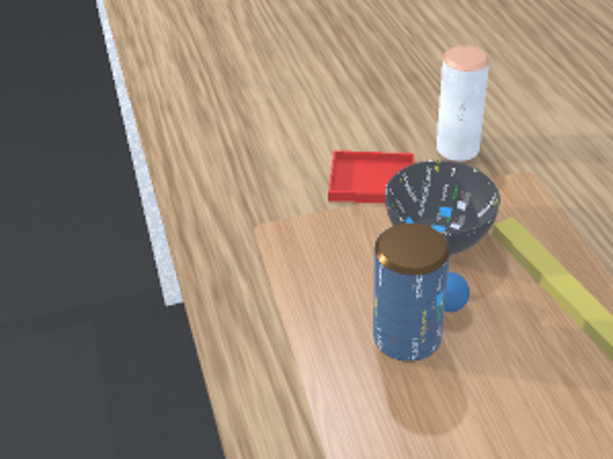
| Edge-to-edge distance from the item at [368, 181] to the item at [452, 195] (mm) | 19 mm |
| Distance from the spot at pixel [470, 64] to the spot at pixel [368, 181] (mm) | 180 mm |
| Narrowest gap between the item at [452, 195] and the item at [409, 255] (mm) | 54 mm |
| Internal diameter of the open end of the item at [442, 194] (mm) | 117 mm |
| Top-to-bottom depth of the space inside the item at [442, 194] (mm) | 56 mm |
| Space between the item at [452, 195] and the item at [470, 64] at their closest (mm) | 80 mm |
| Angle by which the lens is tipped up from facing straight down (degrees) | 48° |
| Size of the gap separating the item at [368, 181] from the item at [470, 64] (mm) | 34 mm |
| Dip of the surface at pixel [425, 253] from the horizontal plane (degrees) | 1° |
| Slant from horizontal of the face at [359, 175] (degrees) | 0° |
